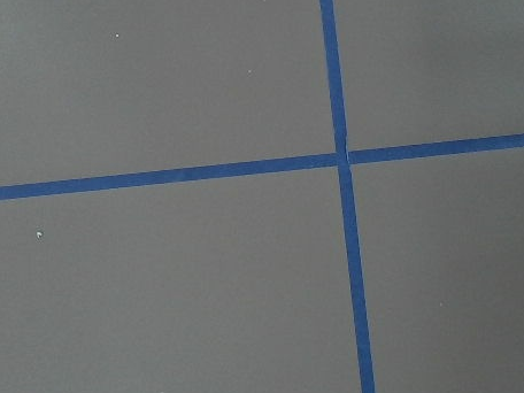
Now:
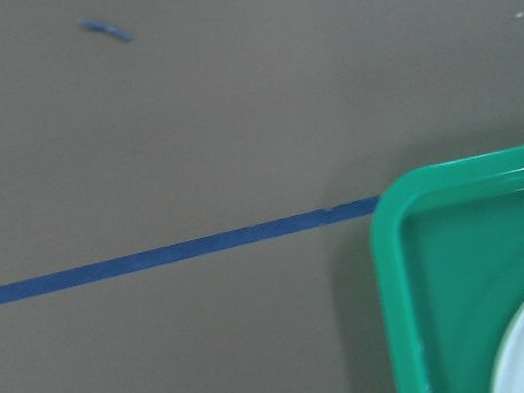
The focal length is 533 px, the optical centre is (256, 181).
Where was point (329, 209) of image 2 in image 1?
out of view
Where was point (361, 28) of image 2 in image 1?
out of view
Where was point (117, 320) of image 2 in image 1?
[485, 182]
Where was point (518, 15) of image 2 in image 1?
out of view
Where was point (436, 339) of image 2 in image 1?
out of view
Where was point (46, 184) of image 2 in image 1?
[441, 75]
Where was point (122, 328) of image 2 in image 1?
[488, 189]
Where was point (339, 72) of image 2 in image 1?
out of view
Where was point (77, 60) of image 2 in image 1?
out of view
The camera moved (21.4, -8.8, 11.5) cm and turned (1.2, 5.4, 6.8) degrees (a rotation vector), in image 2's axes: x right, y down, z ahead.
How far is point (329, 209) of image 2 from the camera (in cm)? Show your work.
Same point in image 1: out of view, so can't triangulate
Depth ≈ 31.9 cm
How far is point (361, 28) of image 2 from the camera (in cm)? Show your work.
Same point in image 1: out of view, so can't triangulate
Depth ≈ 32.7 cm
